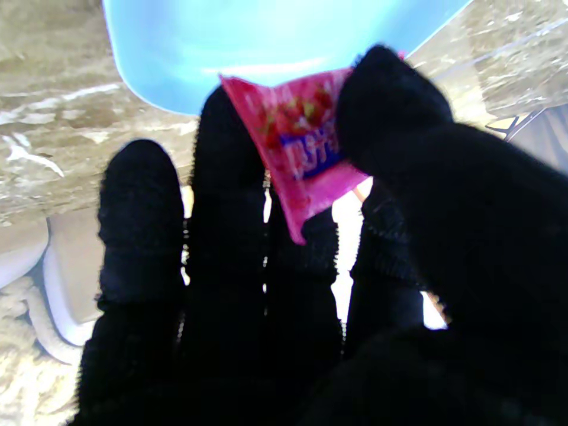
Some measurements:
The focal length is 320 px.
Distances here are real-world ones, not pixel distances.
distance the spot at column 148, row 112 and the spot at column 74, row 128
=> about 39 millimetres
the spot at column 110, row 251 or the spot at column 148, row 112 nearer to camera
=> the spot at column 110, row 251
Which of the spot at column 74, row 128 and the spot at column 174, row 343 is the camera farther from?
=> the spot at column 74, row 128
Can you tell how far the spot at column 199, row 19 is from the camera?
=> about 115 millimetres
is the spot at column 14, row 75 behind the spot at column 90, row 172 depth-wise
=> no
